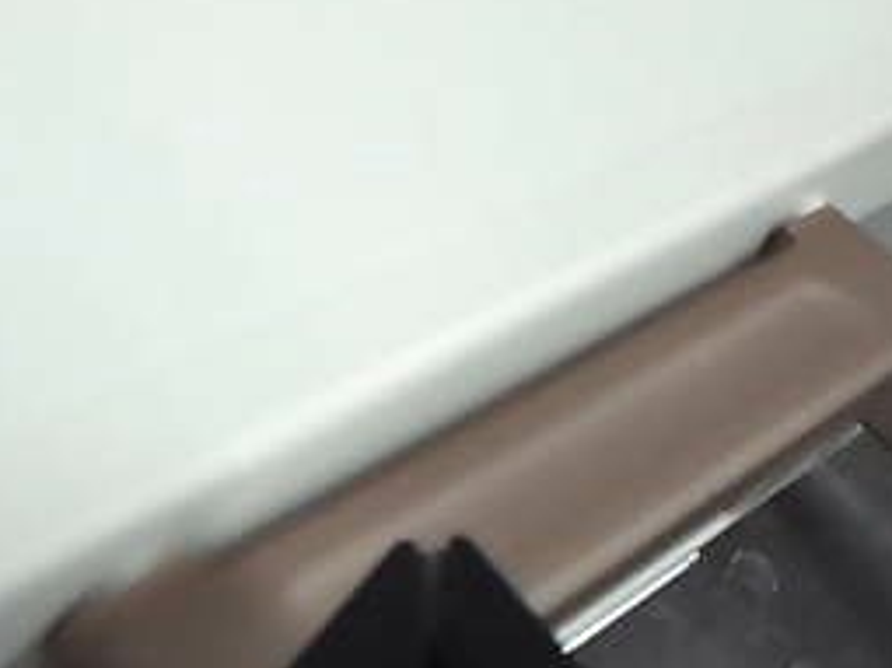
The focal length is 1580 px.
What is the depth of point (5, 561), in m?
0.152
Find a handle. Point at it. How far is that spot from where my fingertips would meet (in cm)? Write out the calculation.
Where the fingertips would meet: pixel (448, 582), depth ≈ 12.3 cm
Handle: pixel (585, 463), depth ≈ 19.3 cm
Forward = object depth - fingertip depth = 19.3 - 12.3 = 7.0 cm
Right of the fingertips ≈ 1.7 cm
Down from the fingertips ≈ 0.2 cm
Straight-line distance = sqrt(forward^2 + right^2 + down^2) = sqrt(7.0^2 + 1.7^2 + 0.2^2) = 7.2 cm
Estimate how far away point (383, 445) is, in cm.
18.6
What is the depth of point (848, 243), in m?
0.235
